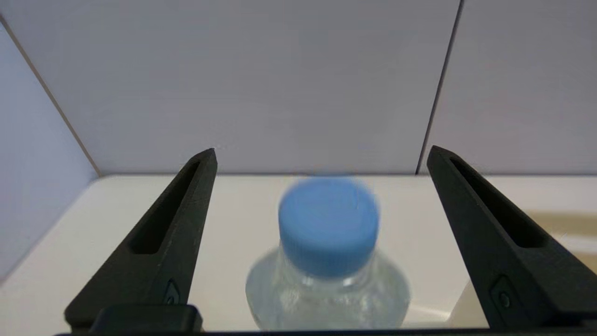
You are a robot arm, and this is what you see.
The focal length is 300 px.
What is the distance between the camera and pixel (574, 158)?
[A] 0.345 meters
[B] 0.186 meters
[A] 0.345 meters
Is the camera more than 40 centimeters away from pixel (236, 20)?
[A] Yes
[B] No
[B] No
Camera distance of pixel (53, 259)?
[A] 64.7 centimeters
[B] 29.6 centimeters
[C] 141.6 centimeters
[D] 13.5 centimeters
[B] 29.6 centimeters
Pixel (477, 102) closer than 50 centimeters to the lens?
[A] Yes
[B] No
[A] Yes
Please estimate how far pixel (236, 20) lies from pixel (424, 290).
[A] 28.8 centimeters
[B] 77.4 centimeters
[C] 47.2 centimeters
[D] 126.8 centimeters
[A] 28.8 centimeters
